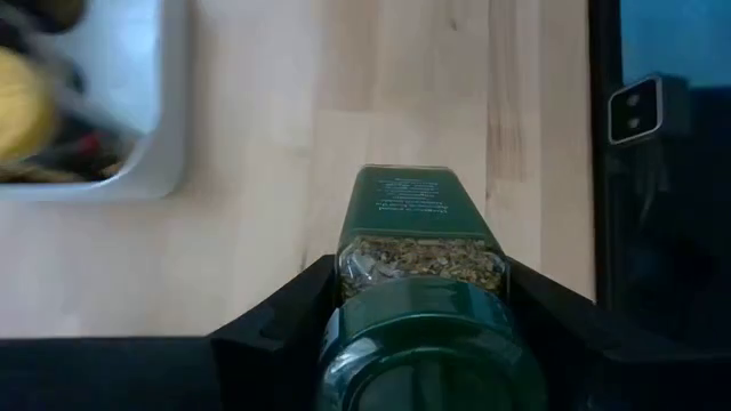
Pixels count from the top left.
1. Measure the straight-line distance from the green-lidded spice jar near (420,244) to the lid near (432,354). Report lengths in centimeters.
That's roughly 2.8 centimeters.
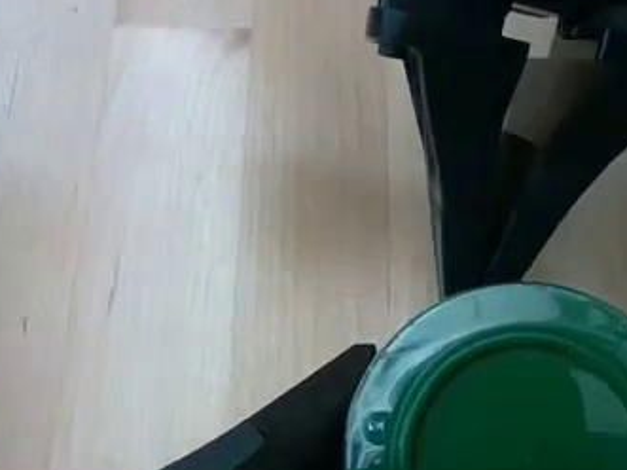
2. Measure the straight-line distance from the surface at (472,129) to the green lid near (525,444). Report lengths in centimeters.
That's roughly 7.3 centimeters.
